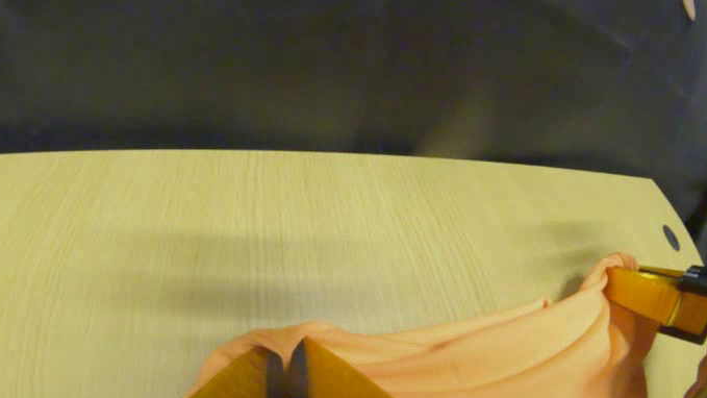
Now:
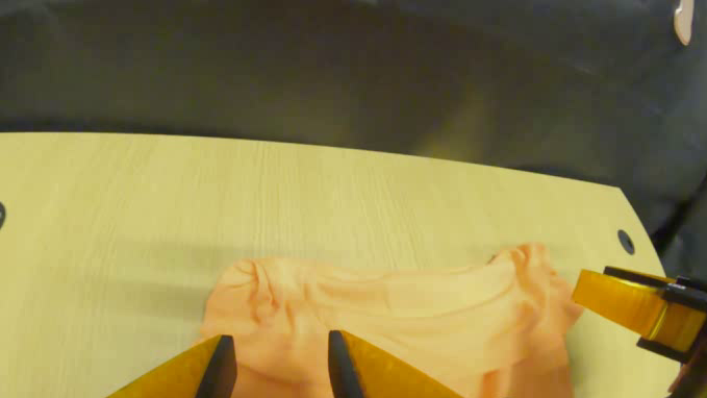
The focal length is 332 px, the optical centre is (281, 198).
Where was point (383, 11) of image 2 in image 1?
out of view
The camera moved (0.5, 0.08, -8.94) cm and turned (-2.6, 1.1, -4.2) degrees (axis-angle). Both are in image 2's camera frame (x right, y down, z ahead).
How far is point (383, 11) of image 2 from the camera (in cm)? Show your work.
Same point in image 1: out of view, so can't triangulate
Estimated depth ≈ 25.7 cm
